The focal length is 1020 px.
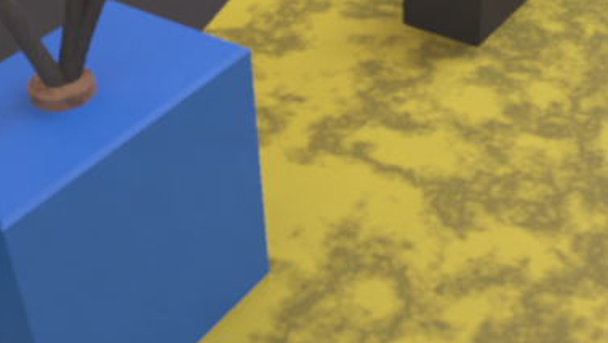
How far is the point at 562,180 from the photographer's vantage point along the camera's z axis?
0.515 m

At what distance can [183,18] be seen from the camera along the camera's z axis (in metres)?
2.177

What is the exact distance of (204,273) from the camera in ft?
1.387

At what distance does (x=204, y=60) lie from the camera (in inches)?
15.26

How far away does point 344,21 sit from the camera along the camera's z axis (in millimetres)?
649

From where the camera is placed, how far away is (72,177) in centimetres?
33.7

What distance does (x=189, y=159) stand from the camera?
38.7 centimetres

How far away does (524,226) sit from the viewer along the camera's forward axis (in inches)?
19.26
